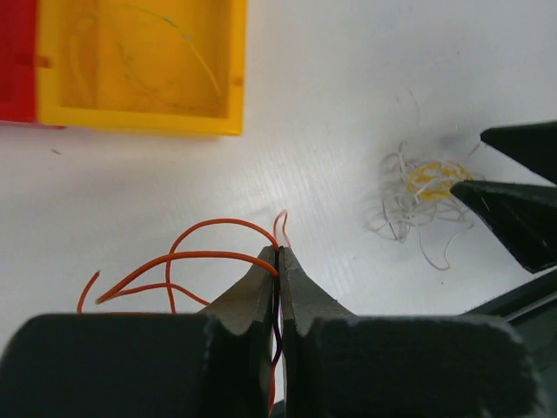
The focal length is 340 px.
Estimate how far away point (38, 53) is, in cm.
19.2
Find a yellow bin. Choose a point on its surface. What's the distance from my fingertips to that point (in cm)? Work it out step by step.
Where the fingertips would meet: at (277, 253), depth ≈ 14.9 cm
Yellow bin: at (148, 65), depth ≈ 27.6 cm
Ahead = object depth − fingertip depth = 27.6 − 14.9 = 12.7 cm
Right of the fingertips ≈ -10.6 cm
Down from the fingertips ≈ -13.8 cm
Straight-line distance = √(ahead² + right² + down²) = √(12.7² + (-10.6)² + (-13.8)²) = 21.5 cm
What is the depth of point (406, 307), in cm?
34.2
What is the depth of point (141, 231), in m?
0.280
